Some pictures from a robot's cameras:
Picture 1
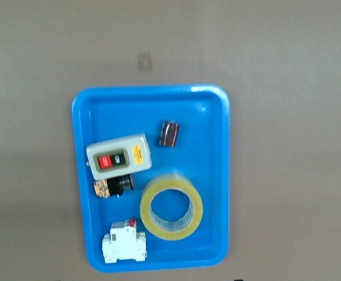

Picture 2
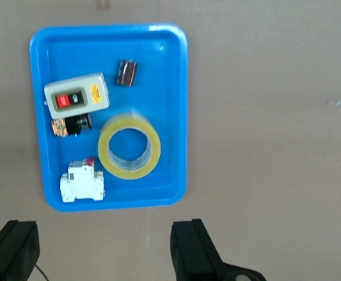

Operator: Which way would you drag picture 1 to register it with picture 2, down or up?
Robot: Up.
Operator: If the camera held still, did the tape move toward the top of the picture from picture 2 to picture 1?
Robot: No.
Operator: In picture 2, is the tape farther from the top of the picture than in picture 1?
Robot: No.
